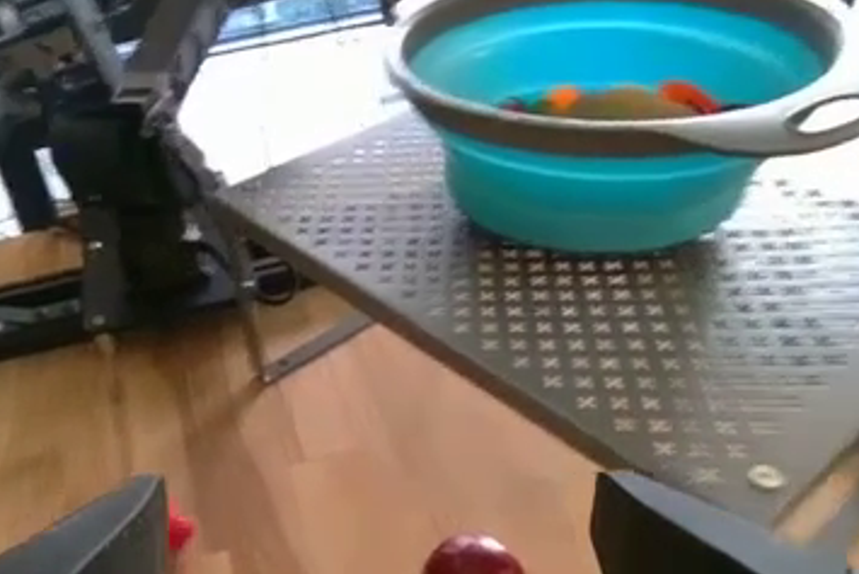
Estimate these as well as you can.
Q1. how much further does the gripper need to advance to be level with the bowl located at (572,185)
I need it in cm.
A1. 21 centimeters

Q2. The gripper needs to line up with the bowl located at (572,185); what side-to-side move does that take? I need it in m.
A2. Right: 0.09 meters

